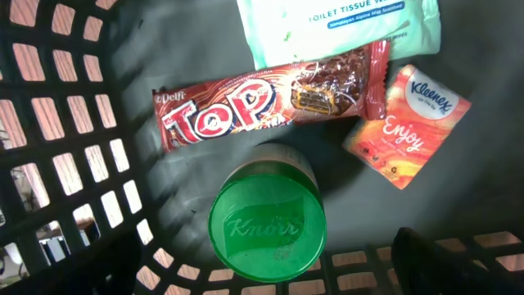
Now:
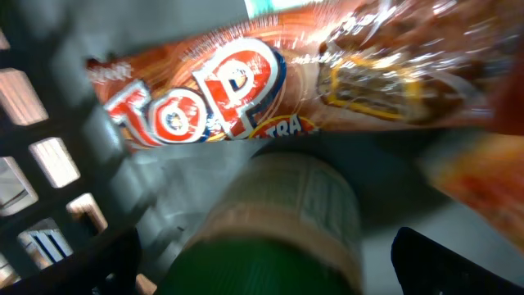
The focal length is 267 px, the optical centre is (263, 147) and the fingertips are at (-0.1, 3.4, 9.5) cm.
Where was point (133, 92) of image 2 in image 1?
[185, 107]
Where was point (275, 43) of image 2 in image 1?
[271, 80]
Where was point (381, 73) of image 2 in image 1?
[318, 93]
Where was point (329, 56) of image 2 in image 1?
[296, 86]
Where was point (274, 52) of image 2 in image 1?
[270, 84]
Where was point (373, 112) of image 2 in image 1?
[316, 110]
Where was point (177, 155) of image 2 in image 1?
[199, 153]
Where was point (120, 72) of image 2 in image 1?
[177, 96]
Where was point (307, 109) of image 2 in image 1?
[286, 111]
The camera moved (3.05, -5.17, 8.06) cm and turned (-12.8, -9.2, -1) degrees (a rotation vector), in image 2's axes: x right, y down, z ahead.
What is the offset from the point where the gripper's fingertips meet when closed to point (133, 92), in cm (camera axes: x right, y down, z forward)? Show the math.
Same point in image 1: (185, 107)
Lens distortion: small
Corrected for the turn = (185, 107) rotated by (12.8, 9.2, 1) degrees = (228, 44)
Shift in x = 228 - 133 = 95 px
Pixels from centre = 228 - 263 = -35 px
Depth = (focal length * move right - pixels from centre * move ahead) / shift = (267 * 3.05 - (-35) * 8.06) / 95 = (814.35 - (-282.1)) / 95 = 1096.45 / 95 = 11.5 cm
Right of the camera = (x - centre x) * depth / focal length = (133 - 263) * 11.5 / 267 = -5.6 cm
Down from the camera = (y - centre y) * depth / focal length = (92 - 147) * 11.5 / 267 = -2.4 cm
Offset = (right, down, depth) - fingertips = (-5.6, -2.4, 11.5) - (-0.1, 3.4, 9.5) = (-5.5, -5.8, 2.0) cm
Is that point where the fingertips would close? no
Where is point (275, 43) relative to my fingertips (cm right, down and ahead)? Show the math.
Same point in image 1: (271, 80)
Lens distortion: small
Corrected for the turn = (271, 80) rotated by (12.8, 9.2, 1) degrees = (319, 10)
Shift in x = 319 - 275 = 44 px
Pixels from centre = 319 - 263 = 56 px
Depth = (focal length * move right - pixels from centre * move ahead) / shift = (267 * 3.05 - 56 * 8.06) / 44 = (814.35 - 451.36) / 44 = 362.99 / 44 = 8.2 cm
Right of the camera = (x - centre x) * depth / focal length = (275 - 263) * 8.2 / 267 = 0.4 cm
Down from the camera = (y - centre y) * depth / focal length = (43 - 147) * 8.2 / 267 = -3.2 cm
Offset = (right, down, depth) - fingertips = (0.4, -3.2, 8.2) - (-0.1, 3.4, 9.5) = (0.5, -6.6, -1.3) cm
Is that point where the fingertips would close? no
